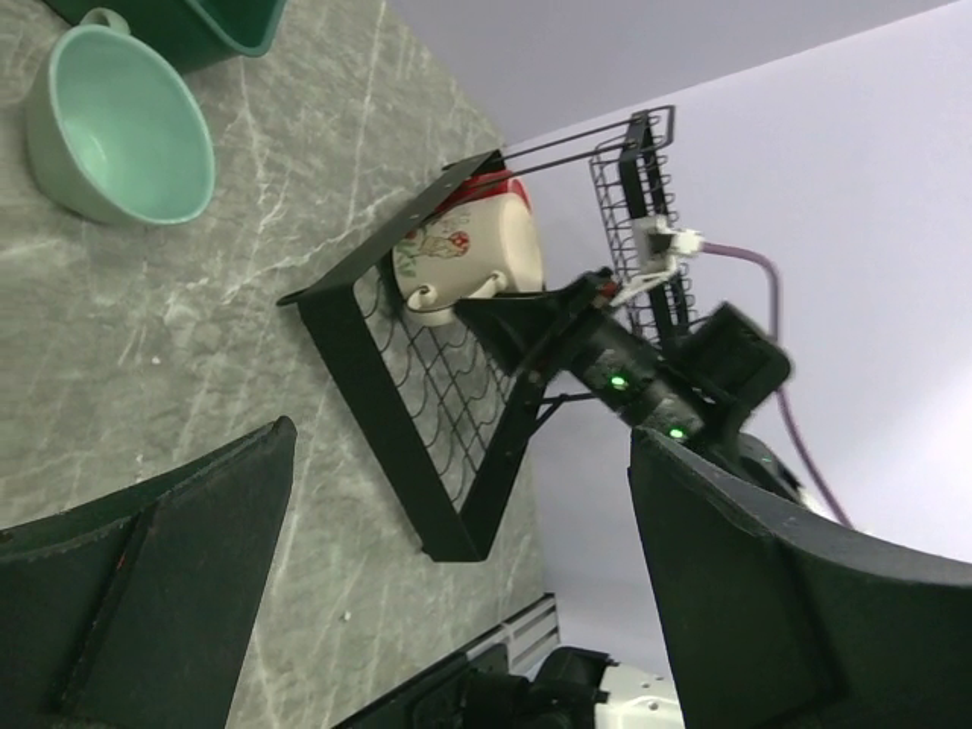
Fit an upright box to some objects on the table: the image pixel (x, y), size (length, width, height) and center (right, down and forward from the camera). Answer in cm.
light green mug: [114, 134]; [9.6, 8.6, 6.1]; [-19.8, -11.5, 30.3] cm

